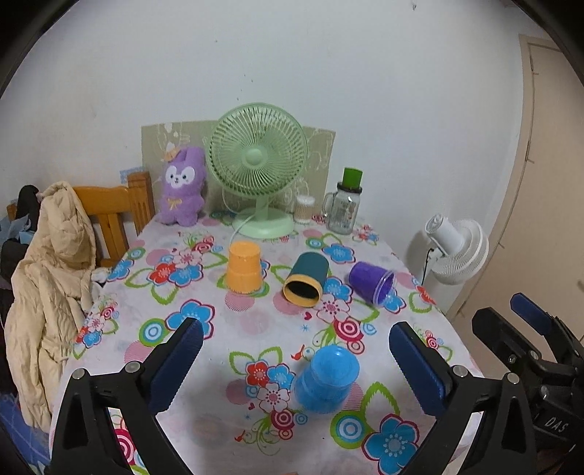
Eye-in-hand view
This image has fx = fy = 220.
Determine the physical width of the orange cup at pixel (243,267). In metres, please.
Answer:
0.059
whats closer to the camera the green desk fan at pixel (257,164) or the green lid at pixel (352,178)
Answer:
green desk fan
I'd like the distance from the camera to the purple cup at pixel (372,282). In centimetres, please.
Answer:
38.7
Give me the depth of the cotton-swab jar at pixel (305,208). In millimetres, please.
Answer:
651
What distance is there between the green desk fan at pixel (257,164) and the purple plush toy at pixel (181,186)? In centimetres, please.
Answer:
25.0
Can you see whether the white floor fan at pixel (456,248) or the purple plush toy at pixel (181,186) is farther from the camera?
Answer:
white floor fan
